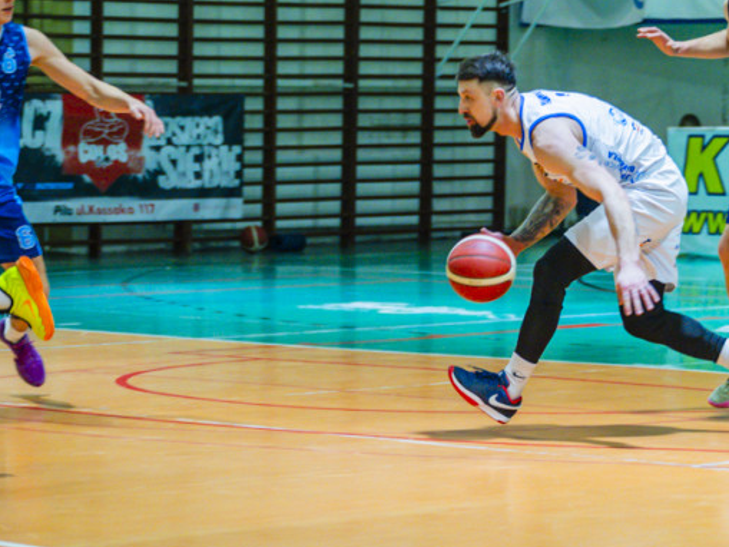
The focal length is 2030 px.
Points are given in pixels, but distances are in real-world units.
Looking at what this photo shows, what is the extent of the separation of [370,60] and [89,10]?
2.99m

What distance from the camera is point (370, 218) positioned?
20.4 metres

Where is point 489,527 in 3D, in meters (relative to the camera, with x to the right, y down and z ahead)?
(0.32, 0.65, 5.21)

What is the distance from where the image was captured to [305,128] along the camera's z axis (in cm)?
1959

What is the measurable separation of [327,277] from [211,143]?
136 inches

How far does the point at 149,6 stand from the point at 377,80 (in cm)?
278

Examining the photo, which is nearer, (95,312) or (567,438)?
(567,438)

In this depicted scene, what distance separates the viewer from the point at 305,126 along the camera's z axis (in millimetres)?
19654

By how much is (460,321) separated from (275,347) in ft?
5.74

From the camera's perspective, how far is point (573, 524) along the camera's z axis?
5255 mm

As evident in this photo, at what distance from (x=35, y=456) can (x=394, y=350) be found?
3.69 metres

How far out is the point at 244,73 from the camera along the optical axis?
19.1m

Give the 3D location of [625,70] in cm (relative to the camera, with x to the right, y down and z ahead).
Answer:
(279, -217, 2170)

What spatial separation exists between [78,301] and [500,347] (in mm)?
3853

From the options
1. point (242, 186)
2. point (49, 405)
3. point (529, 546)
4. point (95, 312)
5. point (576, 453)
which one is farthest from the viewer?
point (242, 186)

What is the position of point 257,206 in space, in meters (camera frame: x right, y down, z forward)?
(-1.04, -0.64, 19.49)

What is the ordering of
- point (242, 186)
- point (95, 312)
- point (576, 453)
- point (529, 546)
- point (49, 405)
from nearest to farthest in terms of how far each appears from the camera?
point (529, 546) < point (576, 453) < point (49, 405) < point (95, 312) < point (242, 186)

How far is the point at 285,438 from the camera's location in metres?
6.90

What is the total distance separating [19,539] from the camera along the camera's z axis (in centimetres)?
501

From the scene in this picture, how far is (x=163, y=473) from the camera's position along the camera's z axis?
20.0 feet

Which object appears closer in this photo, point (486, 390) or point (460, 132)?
point (486, 390)

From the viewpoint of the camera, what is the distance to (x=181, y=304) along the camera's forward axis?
41.8ft
